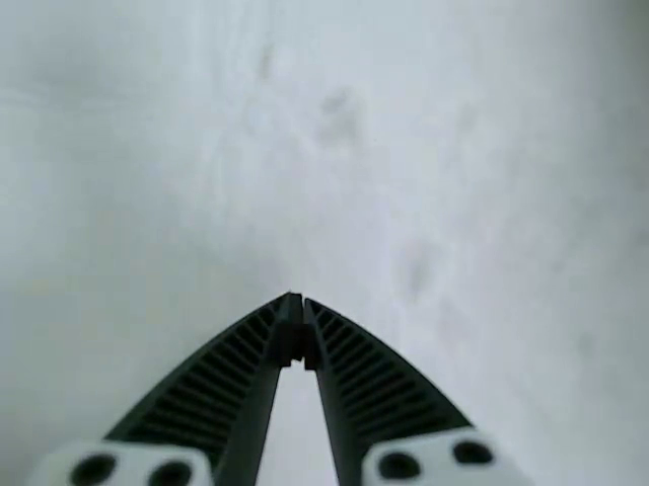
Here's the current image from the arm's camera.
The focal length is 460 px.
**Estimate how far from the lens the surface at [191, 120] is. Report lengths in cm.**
16.6cm

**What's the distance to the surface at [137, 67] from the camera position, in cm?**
17.0cm

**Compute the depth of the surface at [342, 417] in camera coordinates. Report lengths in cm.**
8.8cm

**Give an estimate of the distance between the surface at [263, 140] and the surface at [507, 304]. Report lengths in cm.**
10.0cm

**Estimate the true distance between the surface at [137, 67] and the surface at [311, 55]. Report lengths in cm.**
6.5cm

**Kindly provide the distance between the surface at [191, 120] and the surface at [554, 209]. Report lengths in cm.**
13.0cm

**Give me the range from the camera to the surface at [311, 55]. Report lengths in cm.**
16.5cm

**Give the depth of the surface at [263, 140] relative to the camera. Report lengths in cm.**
16.3cm

